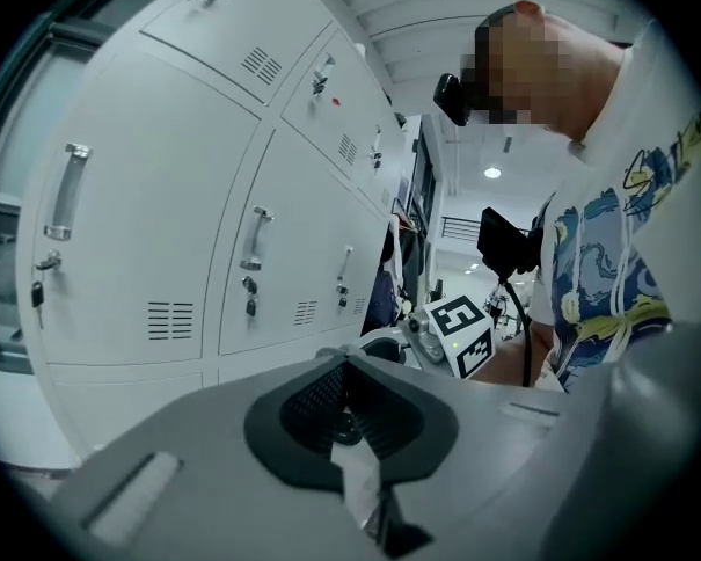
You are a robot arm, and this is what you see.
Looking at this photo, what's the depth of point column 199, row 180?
Approximately 17.5 centimeters.

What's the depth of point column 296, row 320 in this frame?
Approximately 41.4 centimeters.

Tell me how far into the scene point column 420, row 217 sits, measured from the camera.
Approximately 422.3 centimeters.

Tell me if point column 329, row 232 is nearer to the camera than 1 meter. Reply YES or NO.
YES.

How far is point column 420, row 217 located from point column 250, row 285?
Approximately 471.2 centimeters.

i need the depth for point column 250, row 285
Approximately 28.5 centimeters.

